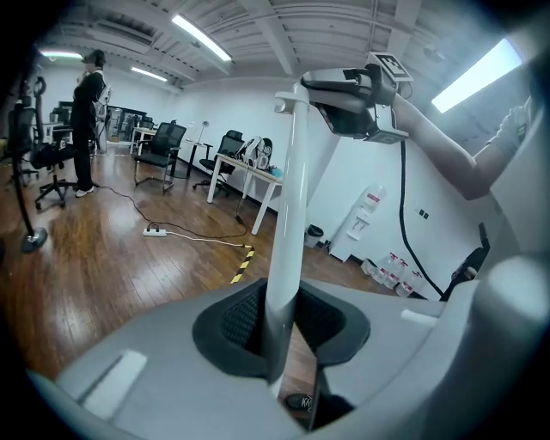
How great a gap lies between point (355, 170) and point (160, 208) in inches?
103.93

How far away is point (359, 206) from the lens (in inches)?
70.03

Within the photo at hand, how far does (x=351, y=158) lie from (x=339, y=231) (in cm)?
116.3

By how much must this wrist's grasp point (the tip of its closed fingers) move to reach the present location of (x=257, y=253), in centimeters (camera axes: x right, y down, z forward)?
(-20.4, 35.3, 123.2)

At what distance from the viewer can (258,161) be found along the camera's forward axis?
1511 millimetres

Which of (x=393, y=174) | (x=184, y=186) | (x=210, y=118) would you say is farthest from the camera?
(x=210, y=118)

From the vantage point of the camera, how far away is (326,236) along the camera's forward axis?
205.2cm

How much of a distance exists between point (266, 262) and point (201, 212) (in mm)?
1054

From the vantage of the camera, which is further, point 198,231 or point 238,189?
point 238,189

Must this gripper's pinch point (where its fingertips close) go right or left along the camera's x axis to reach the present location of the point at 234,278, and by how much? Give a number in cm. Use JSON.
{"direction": "left", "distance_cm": 33.6}

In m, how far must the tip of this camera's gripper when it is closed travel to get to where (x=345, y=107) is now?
0.269

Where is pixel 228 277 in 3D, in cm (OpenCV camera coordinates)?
(-37.4, 49.0, 92.9)

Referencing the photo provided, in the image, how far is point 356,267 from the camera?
1911 mm

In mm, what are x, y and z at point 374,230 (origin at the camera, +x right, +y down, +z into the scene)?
(1615, 260, 1823)

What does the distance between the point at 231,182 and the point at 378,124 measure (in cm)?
293.3

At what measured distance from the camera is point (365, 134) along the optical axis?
7.40 inches

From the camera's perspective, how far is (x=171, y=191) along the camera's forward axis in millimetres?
1659

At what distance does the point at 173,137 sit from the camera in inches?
59.30

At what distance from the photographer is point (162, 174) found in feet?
6.559

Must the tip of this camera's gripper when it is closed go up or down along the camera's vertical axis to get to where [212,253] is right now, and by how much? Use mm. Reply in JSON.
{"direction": "down", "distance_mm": 289}

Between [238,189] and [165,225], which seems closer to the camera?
[165,225]

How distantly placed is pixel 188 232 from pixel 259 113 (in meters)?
2.503

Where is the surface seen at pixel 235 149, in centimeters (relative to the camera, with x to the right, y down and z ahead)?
(-77.0, -127.7, 229.5)

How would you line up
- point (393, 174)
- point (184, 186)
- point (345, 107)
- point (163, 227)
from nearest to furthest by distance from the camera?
point (345, 107) < point (163, 227) < point (393, 174) < point (184, 186)

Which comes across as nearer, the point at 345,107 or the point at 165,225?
the point at 345,107

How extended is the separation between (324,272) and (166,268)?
5.304 feet

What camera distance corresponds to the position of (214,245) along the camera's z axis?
45.83 inches
